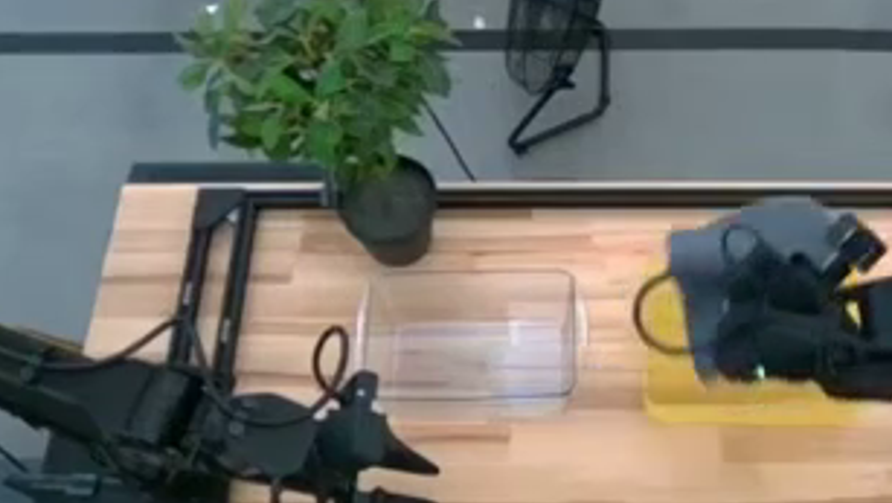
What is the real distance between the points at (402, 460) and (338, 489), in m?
0.076
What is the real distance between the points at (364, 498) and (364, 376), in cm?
11.5
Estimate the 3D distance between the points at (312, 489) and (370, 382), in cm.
11.0
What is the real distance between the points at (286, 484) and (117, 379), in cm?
15.7
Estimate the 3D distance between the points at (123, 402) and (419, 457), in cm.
25.6
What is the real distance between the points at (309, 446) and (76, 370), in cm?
18.8
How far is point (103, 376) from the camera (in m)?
0.730
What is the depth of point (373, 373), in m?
0.851
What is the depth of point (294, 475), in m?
0.777
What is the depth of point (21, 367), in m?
0.716
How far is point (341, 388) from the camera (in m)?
0.777
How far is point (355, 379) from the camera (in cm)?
84.6
